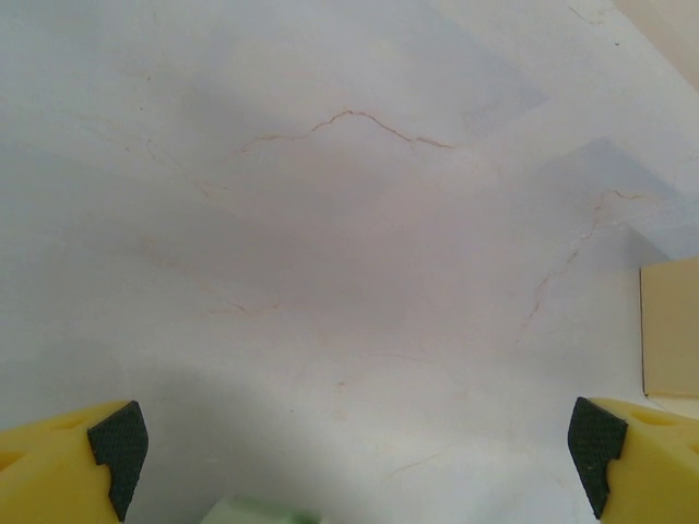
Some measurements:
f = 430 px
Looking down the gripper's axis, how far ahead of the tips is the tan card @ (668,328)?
18.7 cm more.
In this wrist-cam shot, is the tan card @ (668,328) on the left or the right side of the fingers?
Right for the tan card @ (668,328).
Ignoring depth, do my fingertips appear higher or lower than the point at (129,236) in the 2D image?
The fingertips are lower in the 2D image.
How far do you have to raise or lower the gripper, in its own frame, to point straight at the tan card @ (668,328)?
Shift 10.3 cm down.
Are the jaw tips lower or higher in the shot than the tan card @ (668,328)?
The jaw tips are lower in the shot.
